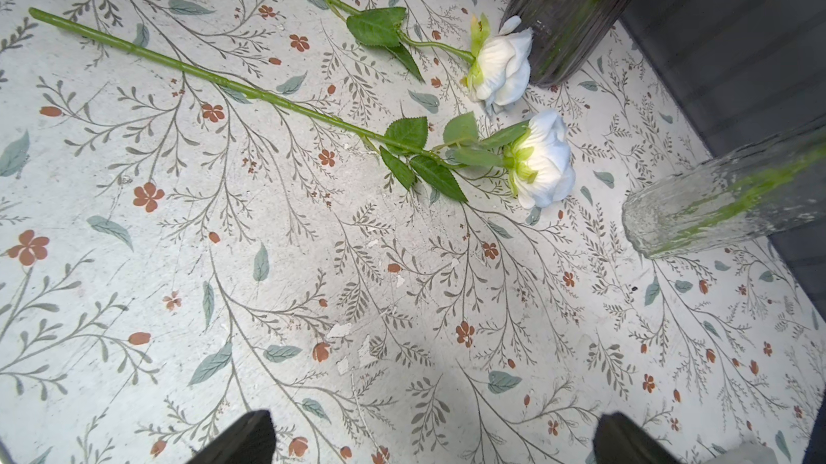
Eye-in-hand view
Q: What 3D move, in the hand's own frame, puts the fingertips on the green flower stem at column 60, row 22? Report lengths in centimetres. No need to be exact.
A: 26 centimeters left / 10 centimeters up / 20 centimeters forward
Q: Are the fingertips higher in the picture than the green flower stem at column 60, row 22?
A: no
